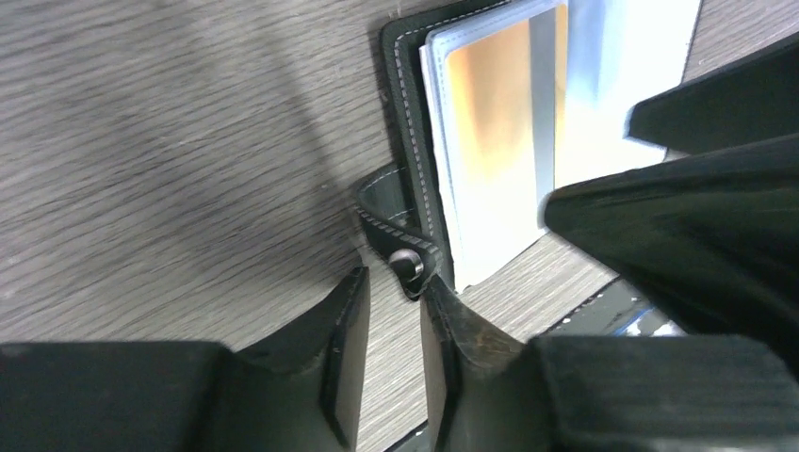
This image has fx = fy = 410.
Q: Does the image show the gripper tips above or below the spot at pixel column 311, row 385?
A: Above
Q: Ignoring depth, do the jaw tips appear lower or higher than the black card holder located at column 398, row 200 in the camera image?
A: Lower
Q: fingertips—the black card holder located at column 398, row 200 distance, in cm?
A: About 2.9 centimeters
